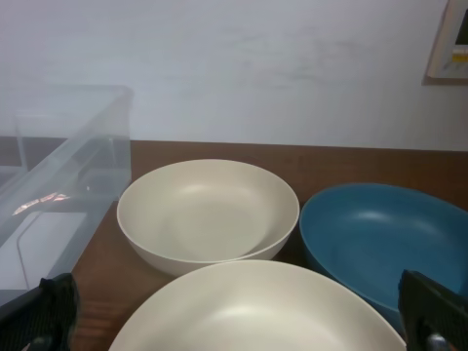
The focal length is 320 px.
Horizontally, the white bowl at (209, 210) is offset from the gripper to the left.
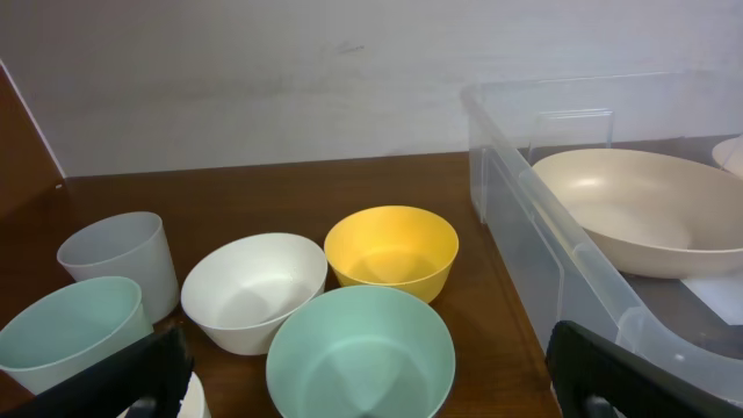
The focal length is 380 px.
Horizontally, the yellow bowl at (392, 244) is offset from the gripper to the right.
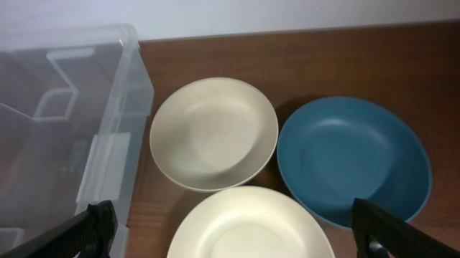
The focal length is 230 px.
Horizontally, the white bowl at (214, 128) is offset from the gripper to the left.
